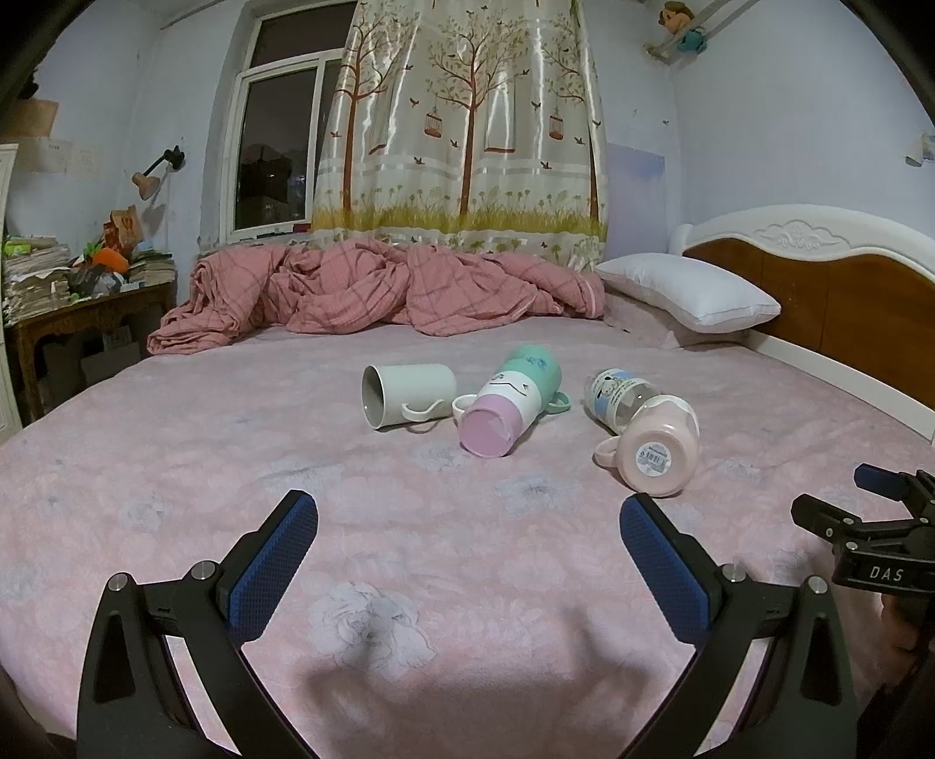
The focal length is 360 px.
<question>If the camera focused exactly on the white mug, would the pink cup be blurred because it lies behind the focus or in front of the focus?
(a) behind the focus
(b) in front of the focus</question>
<answer>b</answer>
<question>If this photo were mirrored by mistake, on which side of the white mug would the pink cup appear, left or right?
(a) right
(b) left</question>
<answer>b</answer>
<question>With x increasing to the right across the image, is the x-coordinate of the pink cup greater than that of the white mug?
(a) no
(b) yes</question>
<answer>b</answer>
